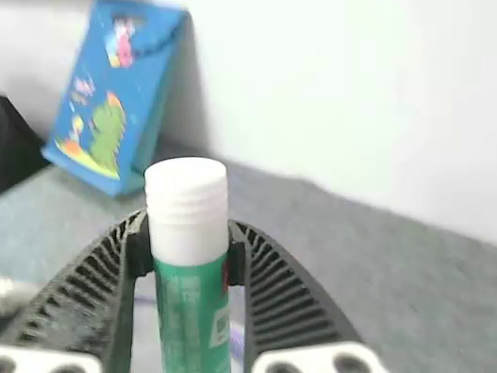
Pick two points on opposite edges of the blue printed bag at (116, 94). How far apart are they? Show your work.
Physical size ≈ 26.9 cm
Opposite edges: (87, 182), (148, 3)
Size in the image = √((148 - 87)² + (182 - 3)²) = 189 px
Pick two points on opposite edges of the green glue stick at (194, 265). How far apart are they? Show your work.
Physical size ≈ 1.9 cm
Opposite edges: (155, 267), (225, 264)
Size in the image = √((225 - 155)² + (267 - 264)²) = 70 px
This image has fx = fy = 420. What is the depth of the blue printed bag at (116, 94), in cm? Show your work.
Distance from the camera = focal length × physical size / size in the image = 420 × 26.9 / 189 = 59.8 cm
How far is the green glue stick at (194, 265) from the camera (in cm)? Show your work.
Distance from the camera = focal length × physical size / size in the image = 420 × 1.9 / 70 = 11.4 cm
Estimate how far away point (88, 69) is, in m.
0.664
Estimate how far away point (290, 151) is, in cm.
56.5
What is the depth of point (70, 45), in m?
0.828
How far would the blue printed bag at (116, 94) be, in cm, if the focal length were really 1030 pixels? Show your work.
Distance from the camera = focal length × physical size / size in the image = 1030 × 26.9 / 189 = 146.6 cm
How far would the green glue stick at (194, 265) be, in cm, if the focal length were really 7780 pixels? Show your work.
Distance from the camera = focal length × physical size / size in the image = 7780 × 1.9 / 70 = 211.2 cm
